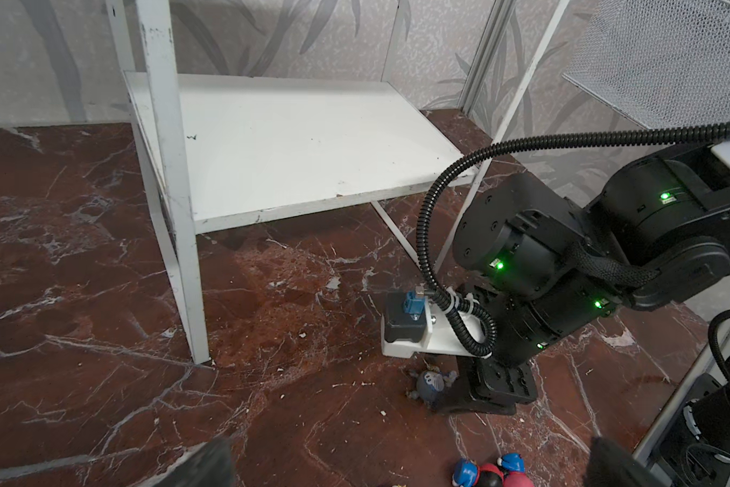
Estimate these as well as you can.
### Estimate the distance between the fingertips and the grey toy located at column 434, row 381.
About 11.3 in

